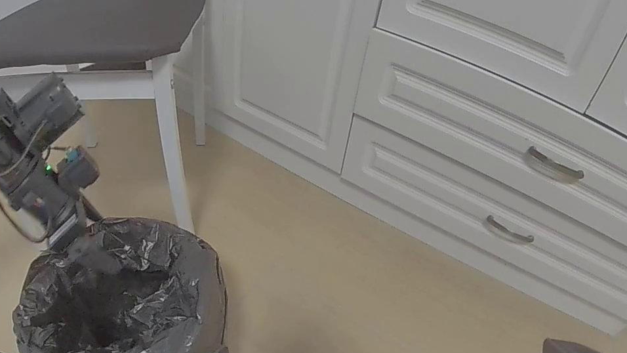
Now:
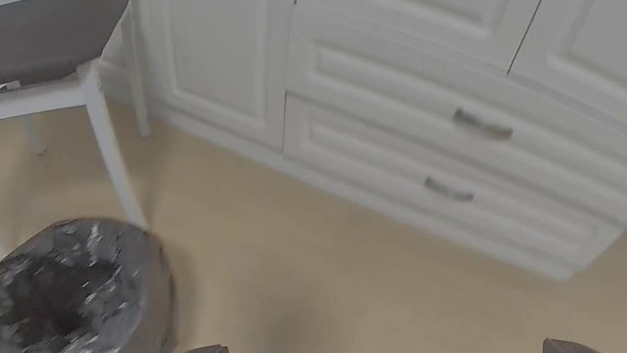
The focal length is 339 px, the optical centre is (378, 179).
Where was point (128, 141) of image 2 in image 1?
[181, 146]
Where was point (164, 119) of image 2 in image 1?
[220, 130]
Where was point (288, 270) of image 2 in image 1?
[335, 297]
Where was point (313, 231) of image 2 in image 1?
[363, 260]
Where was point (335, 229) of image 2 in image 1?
[386, 260]
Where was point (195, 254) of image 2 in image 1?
[239, 268]
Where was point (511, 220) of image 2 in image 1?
[570, 268]
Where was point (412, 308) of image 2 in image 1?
[461, 351]
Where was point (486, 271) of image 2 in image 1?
[537, 320]
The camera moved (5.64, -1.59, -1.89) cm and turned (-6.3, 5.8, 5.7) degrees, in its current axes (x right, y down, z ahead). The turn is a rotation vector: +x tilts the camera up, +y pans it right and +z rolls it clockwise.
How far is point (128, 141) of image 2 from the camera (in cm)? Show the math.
In image 1: (181, 146)
Lens distortion: too large to triangulate
Depth by eye ≈ 82.9 cm
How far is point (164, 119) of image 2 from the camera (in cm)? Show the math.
In image 1: (220, 130)
Lens distortion: too large to triangulate
Depth by eye ≈ 90.9 cm
